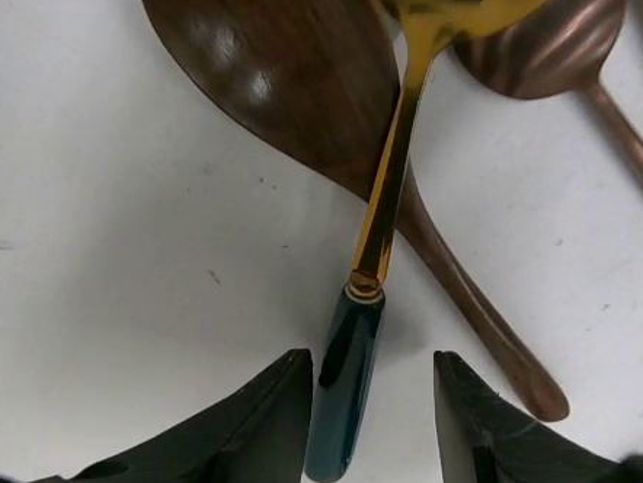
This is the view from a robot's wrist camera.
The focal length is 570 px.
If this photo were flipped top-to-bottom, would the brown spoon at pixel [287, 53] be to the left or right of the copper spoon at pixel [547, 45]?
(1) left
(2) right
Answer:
1
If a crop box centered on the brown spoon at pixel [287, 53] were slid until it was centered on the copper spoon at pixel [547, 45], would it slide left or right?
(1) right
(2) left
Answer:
1
